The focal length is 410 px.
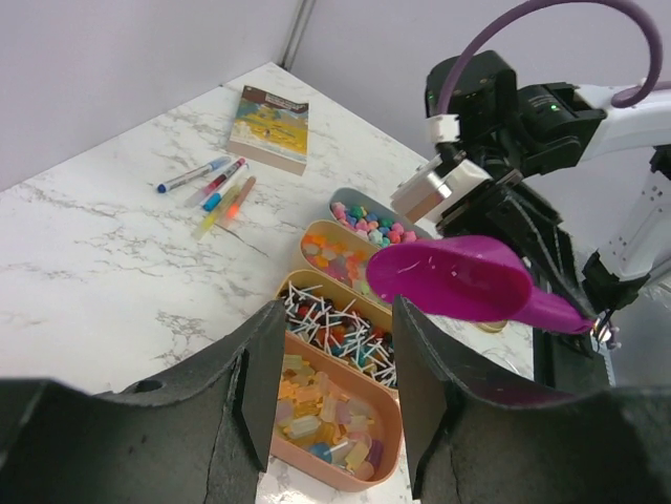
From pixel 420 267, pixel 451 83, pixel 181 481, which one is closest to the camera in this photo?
pixel 181 481

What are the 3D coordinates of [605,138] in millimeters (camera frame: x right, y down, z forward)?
(251, -110, 387)

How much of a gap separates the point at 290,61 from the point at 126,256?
0.703 m

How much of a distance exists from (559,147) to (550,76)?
0.584 meters

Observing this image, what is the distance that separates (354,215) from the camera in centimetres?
64.9

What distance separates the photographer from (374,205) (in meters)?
0.670

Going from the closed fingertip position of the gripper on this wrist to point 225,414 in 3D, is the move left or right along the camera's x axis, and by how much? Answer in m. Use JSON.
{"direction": "left", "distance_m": 0.019}

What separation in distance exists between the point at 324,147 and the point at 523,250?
0.536 meters

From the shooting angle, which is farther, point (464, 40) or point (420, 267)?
point (464, 40)

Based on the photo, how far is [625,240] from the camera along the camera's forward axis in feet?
2.032

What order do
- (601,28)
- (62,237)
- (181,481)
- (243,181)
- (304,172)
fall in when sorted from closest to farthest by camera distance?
(181,481), (62,237), (243,181), (304,172), (601,28)

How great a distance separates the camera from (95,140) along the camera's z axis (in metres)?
0.538

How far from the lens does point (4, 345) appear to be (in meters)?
0.355

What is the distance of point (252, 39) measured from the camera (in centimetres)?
78.3

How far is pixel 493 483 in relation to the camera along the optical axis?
5.8 centimetres

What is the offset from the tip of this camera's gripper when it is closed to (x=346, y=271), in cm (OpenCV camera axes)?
(0.9, 0.6, 41.6)

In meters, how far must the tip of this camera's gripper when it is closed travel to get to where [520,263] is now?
0.152

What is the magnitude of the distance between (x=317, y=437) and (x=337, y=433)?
23mm

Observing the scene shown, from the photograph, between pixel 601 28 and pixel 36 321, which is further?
pixel 601 28

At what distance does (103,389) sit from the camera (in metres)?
0.365

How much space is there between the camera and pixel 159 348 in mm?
410

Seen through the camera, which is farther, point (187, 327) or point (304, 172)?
point (304, 172)

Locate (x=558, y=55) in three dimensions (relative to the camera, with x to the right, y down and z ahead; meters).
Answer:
(0.429, -0.392, 0.805)

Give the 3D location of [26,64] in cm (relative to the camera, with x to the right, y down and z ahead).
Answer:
(-30.1, -18.0, 38.9)

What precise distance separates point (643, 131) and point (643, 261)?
29.9cm

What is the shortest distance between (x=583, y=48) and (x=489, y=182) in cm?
67.6

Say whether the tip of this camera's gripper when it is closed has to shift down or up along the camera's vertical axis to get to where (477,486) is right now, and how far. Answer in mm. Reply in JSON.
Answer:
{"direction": "down", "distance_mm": 18}
